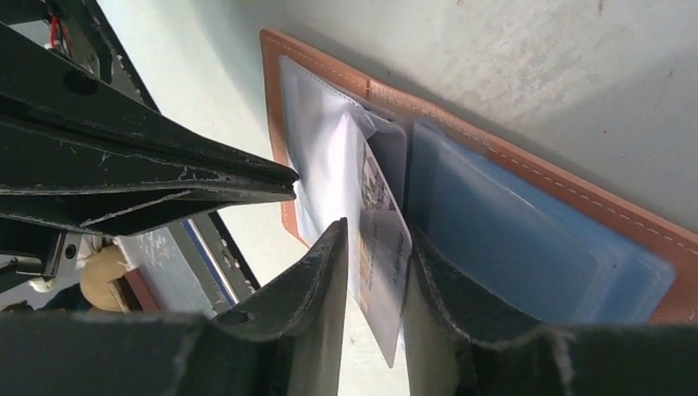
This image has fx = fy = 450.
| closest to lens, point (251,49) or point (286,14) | Point (286,14). |
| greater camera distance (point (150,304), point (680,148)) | Point (150,304). |
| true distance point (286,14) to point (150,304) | 64.1cm. |
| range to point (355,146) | 14.7cm. |
